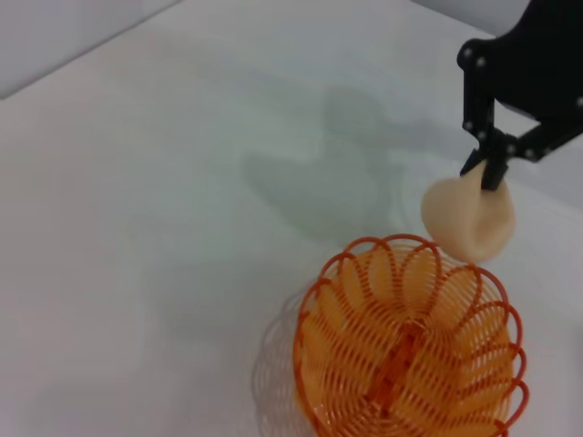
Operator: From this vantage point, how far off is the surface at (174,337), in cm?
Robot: ~34.6 cm
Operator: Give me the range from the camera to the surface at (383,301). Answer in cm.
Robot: ~38.3 cm
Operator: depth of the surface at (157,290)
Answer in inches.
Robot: ~14.5 in
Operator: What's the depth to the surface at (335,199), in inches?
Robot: ~18.7 in
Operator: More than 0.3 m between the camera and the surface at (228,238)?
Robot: yep
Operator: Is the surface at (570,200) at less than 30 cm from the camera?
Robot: nope
